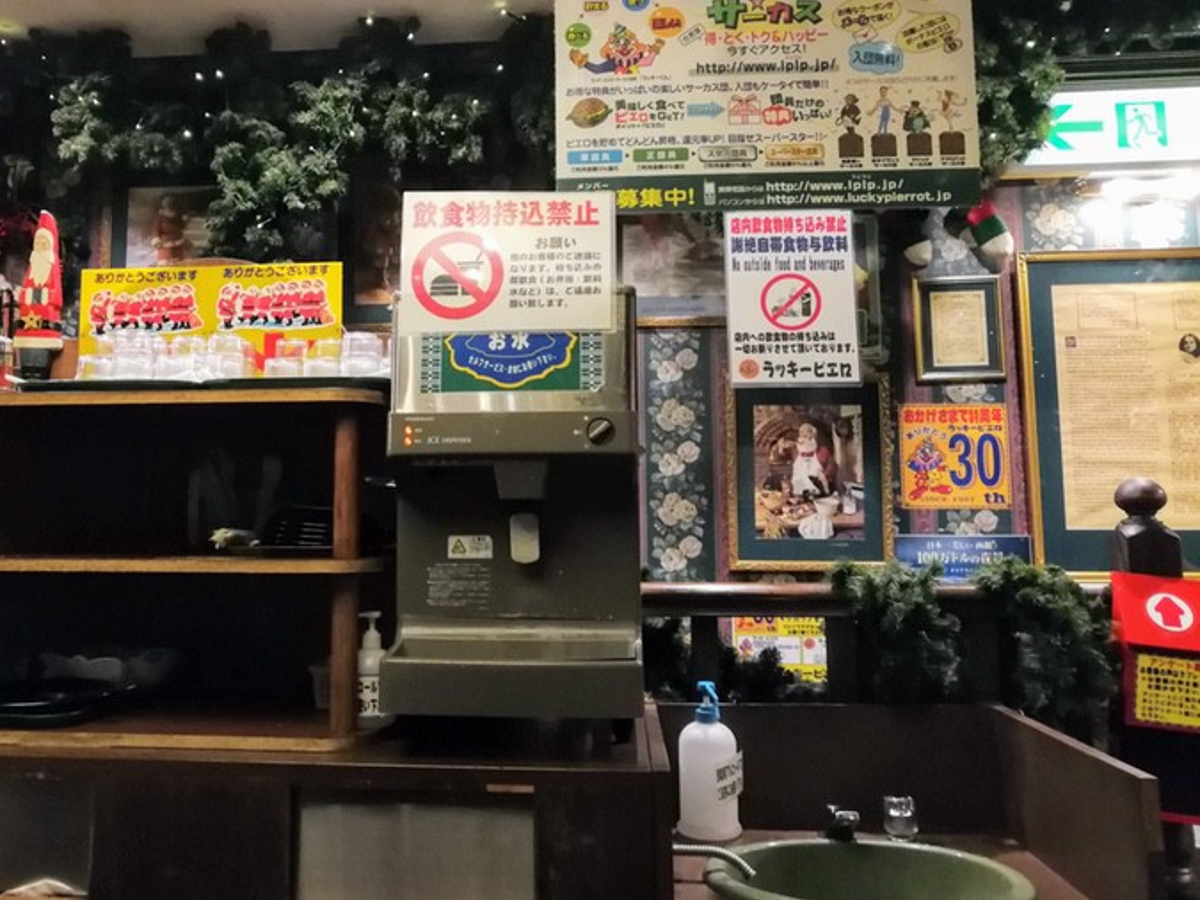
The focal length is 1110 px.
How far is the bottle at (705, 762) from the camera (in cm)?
184.7
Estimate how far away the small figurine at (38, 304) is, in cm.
182.3
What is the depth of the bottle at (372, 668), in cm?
168.6
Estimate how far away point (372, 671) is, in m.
1.651
